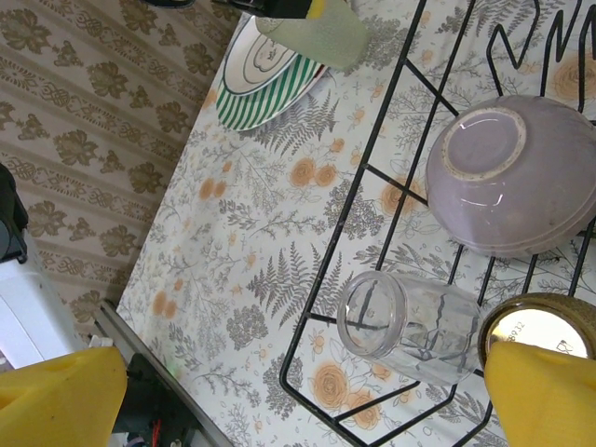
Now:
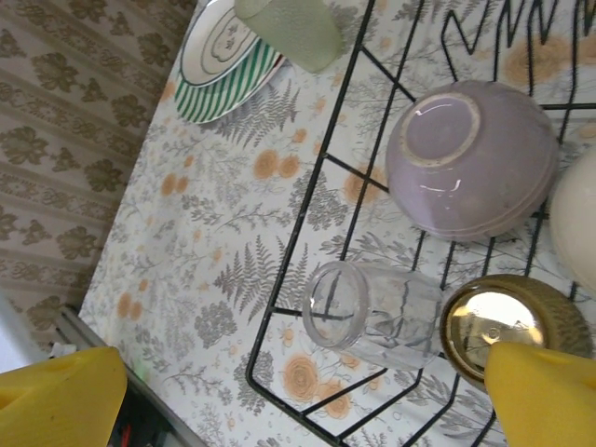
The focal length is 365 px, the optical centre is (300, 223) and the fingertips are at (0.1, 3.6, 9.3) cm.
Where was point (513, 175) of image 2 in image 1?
[560, 192]
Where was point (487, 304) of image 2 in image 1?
[529, 322]
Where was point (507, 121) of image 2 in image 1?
[556, 137]
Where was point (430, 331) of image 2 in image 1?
[466, 346]
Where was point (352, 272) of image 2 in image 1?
[389, 282]
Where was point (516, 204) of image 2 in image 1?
[562, 221]
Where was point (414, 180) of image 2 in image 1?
[455, 193]
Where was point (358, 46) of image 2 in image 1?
[402, 59]
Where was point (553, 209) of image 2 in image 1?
out of view
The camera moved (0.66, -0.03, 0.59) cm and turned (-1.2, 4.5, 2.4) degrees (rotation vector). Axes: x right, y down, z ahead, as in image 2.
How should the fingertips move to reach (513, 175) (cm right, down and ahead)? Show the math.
In image 1: (560, 192)
Lens distortion: small
Corrected for the turn = (560, 192) rotated by (1.2, -4.5, -2.4) degrees = (518, 176)
Disparity in x = 518 - 513 = 5 px, too small to triangulate
Estimated depth: about 21.2 cm
Right of the camera = (x - centre x) * depth / focal length = (513 - 300) * 21.2 / 365 = 12.4 cm
Down from the camera = (y - centre y) * depth / focal length = (175 - 223) * 21.2 / 365 = -2.8 cm
Offset = (right, down, depth) - fingertips = (12.4, -2.8, 21.2) - (0.1, 3.6, 9.3) = (12.3, -6.4, 11.9) cm
Between the fingers? no
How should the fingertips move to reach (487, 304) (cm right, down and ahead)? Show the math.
In image 1: (529, 322)
Lens distortion: small
Corrected for the turn = (529, 322) rotated by (1.2, -4.5, -2.4) degrees = (493, 301)
Disparity in x = 493 - 487 = 6 px, too small to triangulate
Estimated depth: about 17.0 cm
Right of the camera = (x - centre x) * depth / focal length = (487 - 300) * 17.0 / 365 = 8.7 cm
Down from the camera = (y - centre y) * depth / focal length = (304 - 223) * 17.0 / 365 = 3.8 cm
Offset = (right, down, depth) - fingertips = (8.7, 3.8, 17.0) - (0.1, 3.6, 9.3) = (8.6, 0.2, 7.7) cm
Between the fingers? no
